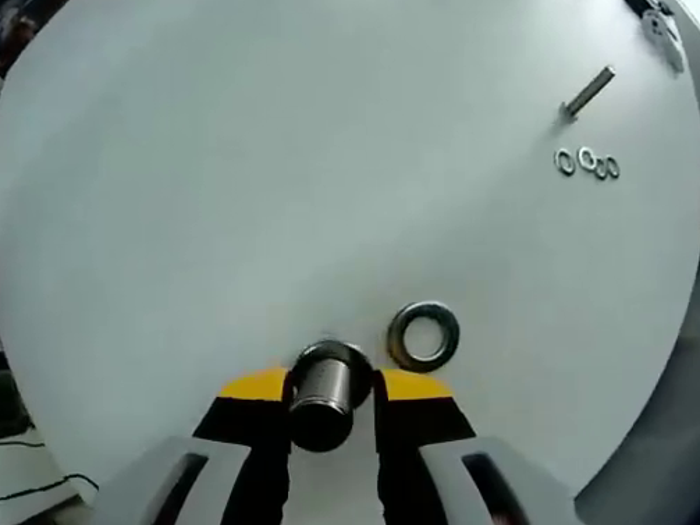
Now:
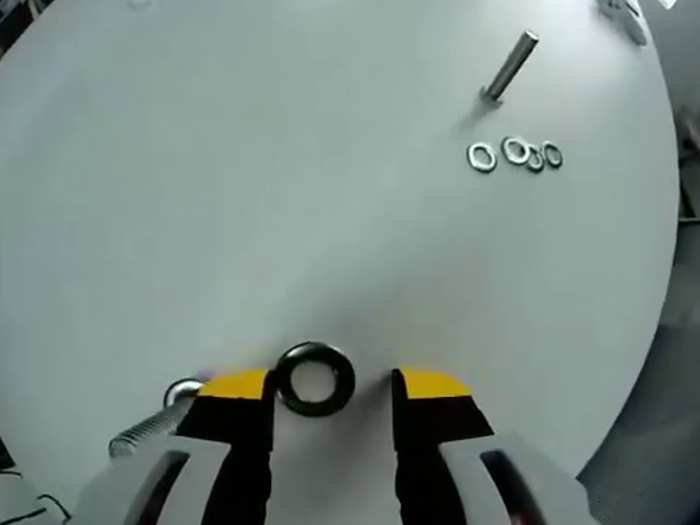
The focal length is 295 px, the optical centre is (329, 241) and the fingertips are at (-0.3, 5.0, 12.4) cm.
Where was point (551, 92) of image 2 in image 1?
[609, 110]
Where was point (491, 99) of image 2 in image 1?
[570, 114]
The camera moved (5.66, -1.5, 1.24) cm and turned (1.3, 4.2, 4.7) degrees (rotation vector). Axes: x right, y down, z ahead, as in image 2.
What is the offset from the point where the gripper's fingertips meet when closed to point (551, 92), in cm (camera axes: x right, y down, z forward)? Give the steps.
Same point in image 1: (609, 110)
Lens distortion: too large to triangulate
Depth by eye: about 16.2 cm
Right of the camera: about 17.7 cm
Down from the camera: about -11.9 cm
From the fingertips = (right, down, depth) - fingertips = (17.7, -11.9, 16.2) - (-0.3, 5.0, 12.4) = (18.0, -16.9, 3.8) cm
If I closed now, would that point be between the fingertips? no
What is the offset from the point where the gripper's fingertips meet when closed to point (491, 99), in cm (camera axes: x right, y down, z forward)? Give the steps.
Same point in image 1: (570, 114)
Lens distortion: too large to triangulate
Depth by eye: about 15.7 cm
Right of the camera: about 10.8 cm
Down from the camera: about -9.4 cm
From the fingertips = (right, down, depth) - fingertips = (10.8, -9.4, 15.7) - (-0.3, 5.0, 12.4) = (11.1, -14.4, 3.3) cm
If I closed now, would that point be between the fingertips? no
